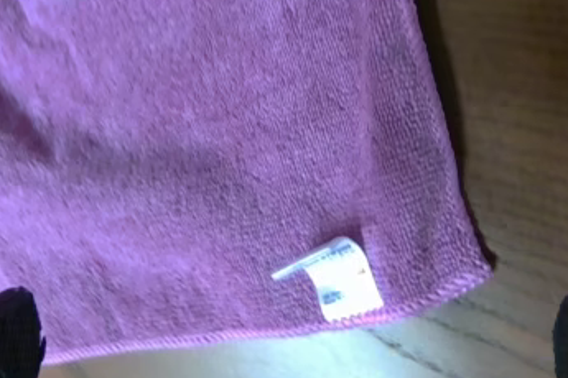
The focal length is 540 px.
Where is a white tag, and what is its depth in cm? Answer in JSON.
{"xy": [335, 265], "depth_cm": 16.5}
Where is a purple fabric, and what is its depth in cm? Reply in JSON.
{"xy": [134, 101], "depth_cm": 19.3}
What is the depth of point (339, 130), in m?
0.16
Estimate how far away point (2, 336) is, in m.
0.08
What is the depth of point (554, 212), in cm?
14.0
